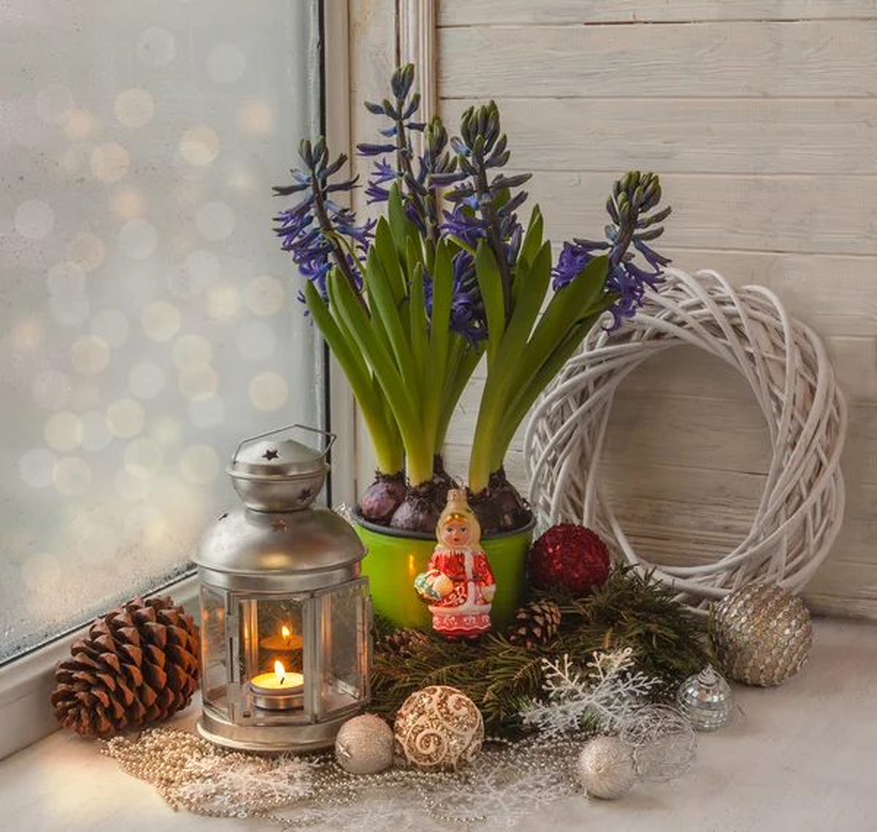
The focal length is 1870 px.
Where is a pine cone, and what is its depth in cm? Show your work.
Position in the image: (129, 668)
Endpoints: (59, 721), (193, 620)
Size in pixels = √((193 - 59)² + (721 - 620)²) = 168 px
True size ≈ 11.5 cm
Depth = focal length · true size / size in pixels = 1870 · 11.5 / 168 = 128.0 cm
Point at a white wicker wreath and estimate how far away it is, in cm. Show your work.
Position in the image: (778, 395)
Endpoints: (556, 380), (842, 480)
Size in pixels = √((842 - 556)² + (480 - 380)²) = 303 px
True size ≈ 23.6 cm
Depth = focal length · true size / size in pixels = 1870 · 23.6 / 303 = 145.7 cm
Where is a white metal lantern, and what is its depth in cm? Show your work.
Position in the image: (282, 607)
Endpoints: (279, 429), (282, 750)
Size in pixels = √((282 - 279)² + (750 - 429)²) = 321 px
True size ≈ 21.3 cm
Depth = focal length · true size / size in pixels = 1870 · 21.3 / 321 = 124.1 cm
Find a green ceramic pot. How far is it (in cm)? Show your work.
Position in the image: (414, 560)
Endpoints: (363, 569), (525, 575)
Size in pixels = √((525 - 363)² + (575 - 569)²) = 162 px
True size ≈ 11.9 cm
Depth = focal length · true size / size in pixels = 1870 · 11.9 / 162 = 137.4 cm
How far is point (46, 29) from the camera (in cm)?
128.5
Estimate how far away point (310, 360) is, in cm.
163.2
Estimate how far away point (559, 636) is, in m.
1.33
